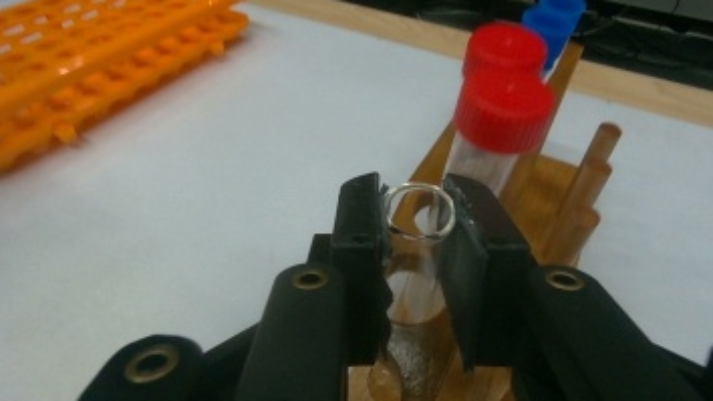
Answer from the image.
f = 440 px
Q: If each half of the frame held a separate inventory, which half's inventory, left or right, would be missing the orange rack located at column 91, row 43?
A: right
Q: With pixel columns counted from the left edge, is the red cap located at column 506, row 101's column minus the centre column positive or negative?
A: positive
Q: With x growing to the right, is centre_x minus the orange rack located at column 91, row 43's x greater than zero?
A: yes
